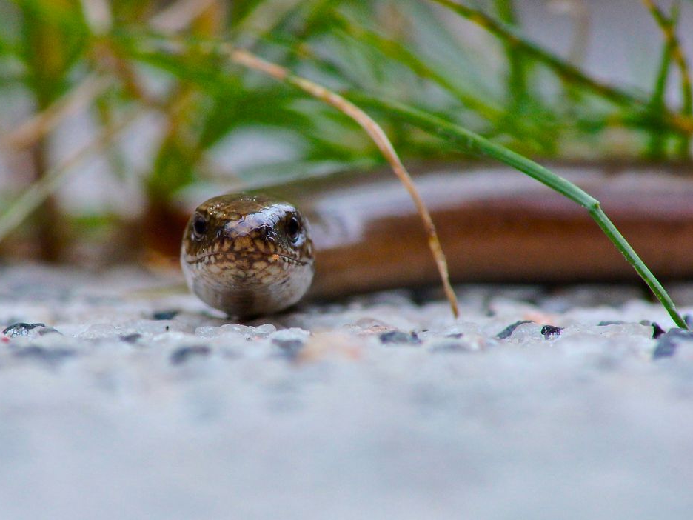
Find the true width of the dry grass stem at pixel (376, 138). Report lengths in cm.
Around 0.1 cm
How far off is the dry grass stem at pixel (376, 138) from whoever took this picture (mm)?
Around 91 mm
